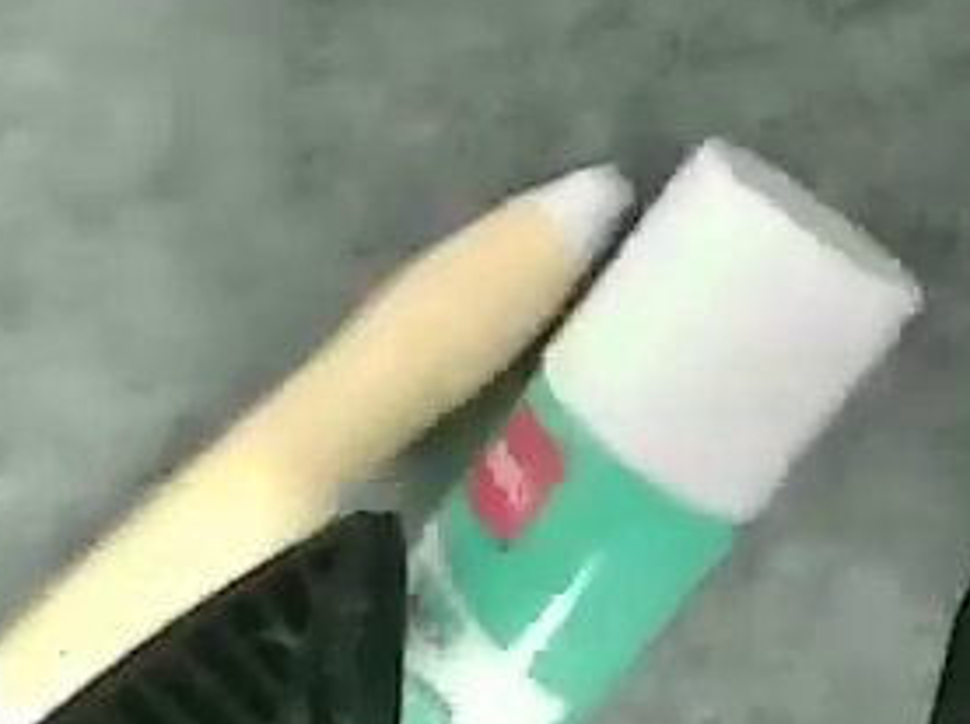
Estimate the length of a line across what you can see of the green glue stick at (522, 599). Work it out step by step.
Physical size ≈ 2.2 cm
Edges: (420, 519), (621, 676)
Size in the image = √((621 - 420)² + (676 - 519)²) = 255 px
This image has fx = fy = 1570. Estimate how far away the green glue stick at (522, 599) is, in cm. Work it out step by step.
Depth = focal length · physical size / size in the image = 1570 · 2.2 / 255 = 13.5 cm
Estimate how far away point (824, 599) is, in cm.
13.7
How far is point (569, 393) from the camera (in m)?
0.12
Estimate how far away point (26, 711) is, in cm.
14.6
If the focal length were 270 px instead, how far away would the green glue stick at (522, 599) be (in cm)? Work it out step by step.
Depth = focal length · physical size / size in the image = 270 · 2.2 / 255 = 2.3 cm
